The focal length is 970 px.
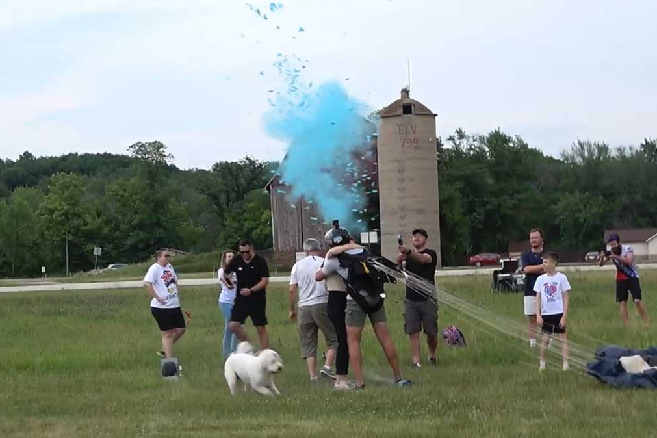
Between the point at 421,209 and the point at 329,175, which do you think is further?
the point at 421,209

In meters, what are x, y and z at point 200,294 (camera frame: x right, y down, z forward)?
(-4.49, 2.63, 33.96)

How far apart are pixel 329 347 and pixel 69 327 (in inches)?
412

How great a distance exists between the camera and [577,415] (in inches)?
352

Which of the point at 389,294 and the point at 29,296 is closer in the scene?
the point at 389,294

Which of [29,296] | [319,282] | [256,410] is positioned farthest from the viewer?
[29,296]

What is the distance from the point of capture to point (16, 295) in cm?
3883

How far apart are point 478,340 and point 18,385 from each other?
713 centimetres

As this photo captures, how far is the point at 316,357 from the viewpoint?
525 inches

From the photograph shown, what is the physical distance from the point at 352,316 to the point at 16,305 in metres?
22.6

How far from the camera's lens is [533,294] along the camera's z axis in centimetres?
1385

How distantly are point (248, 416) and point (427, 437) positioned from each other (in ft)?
7.67

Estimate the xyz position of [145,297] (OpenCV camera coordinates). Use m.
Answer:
(-6.15, 2.64, 32.63)

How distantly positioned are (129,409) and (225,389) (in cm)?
164

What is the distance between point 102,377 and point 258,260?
273cm

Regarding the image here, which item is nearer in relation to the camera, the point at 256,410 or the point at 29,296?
the point at 256,410

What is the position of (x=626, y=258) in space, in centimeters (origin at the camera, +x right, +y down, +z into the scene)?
(515, 69, 1664)

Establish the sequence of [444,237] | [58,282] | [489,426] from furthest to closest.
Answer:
[444,237], [58,282], [489,426]

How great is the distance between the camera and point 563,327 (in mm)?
12570

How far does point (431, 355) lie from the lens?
1376cm

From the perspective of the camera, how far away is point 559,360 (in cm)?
1311

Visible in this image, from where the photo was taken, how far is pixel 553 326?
12666 mm

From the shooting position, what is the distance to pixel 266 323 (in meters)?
14.0
